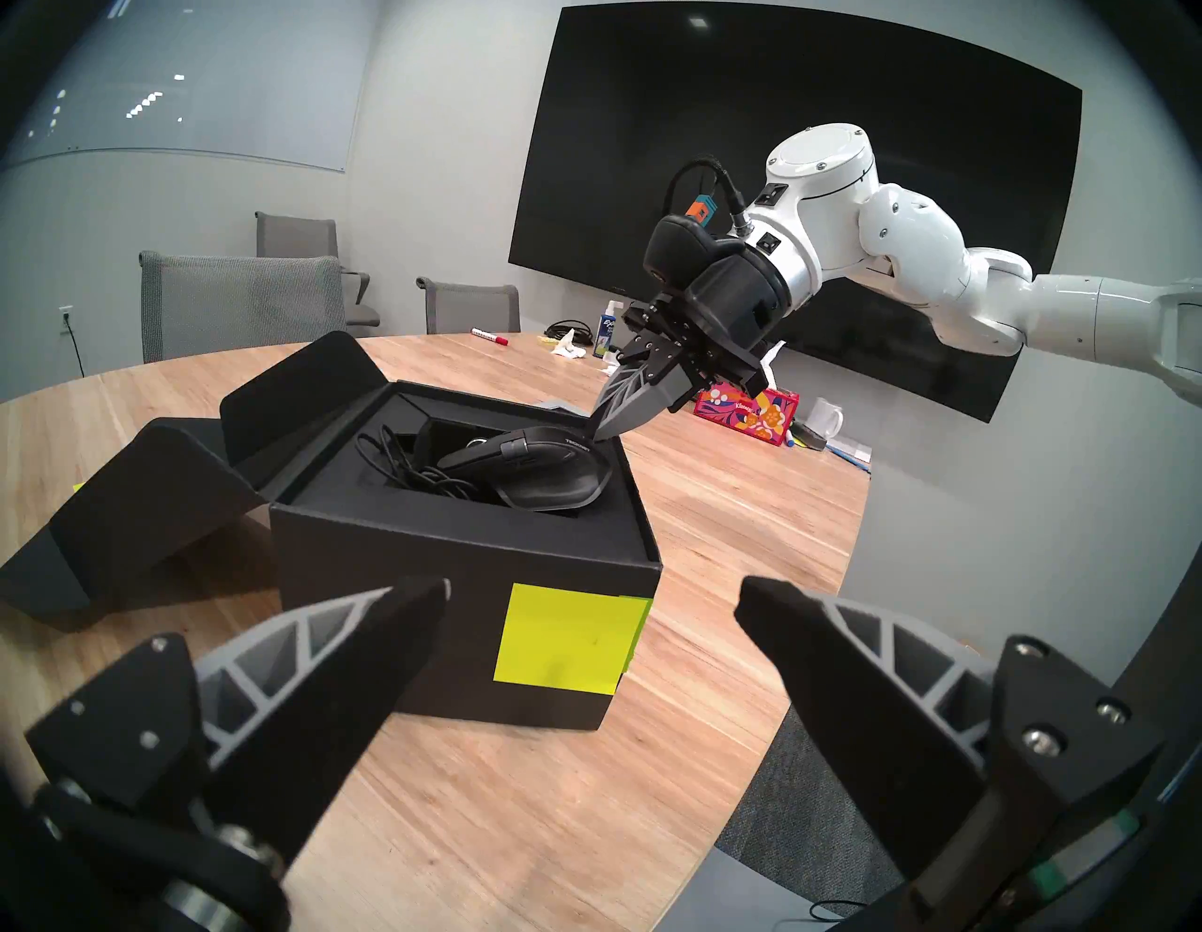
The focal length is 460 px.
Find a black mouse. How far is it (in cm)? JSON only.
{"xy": [540, 467], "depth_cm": 29.6}
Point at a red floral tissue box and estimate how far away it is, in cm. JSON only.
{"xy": [728, 406], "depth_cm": 111.2}
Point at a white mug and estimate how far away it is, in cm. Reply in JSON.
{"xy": [824, 419], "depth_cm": 124.7}
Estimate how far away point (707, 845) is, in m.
0.254
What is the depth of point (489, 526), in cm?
25.9
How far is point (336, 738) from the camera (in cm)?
6.6
